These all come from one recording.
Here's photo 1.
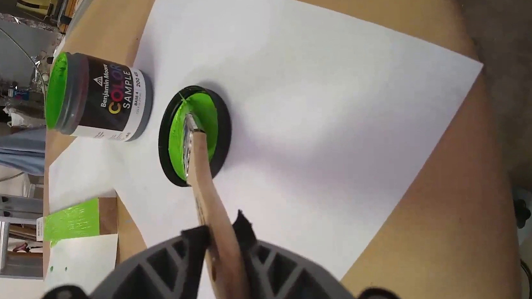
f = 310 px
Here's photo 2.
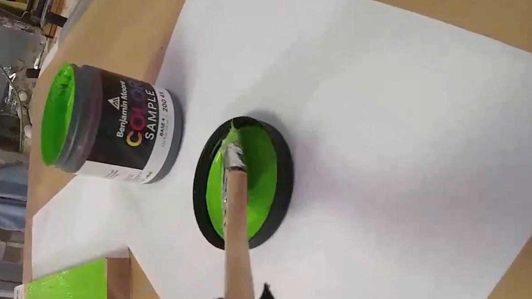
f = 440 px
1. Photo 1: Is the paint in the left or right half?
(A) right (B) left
B
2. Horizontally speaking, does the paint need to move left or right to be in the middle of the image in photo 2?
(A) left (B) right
B
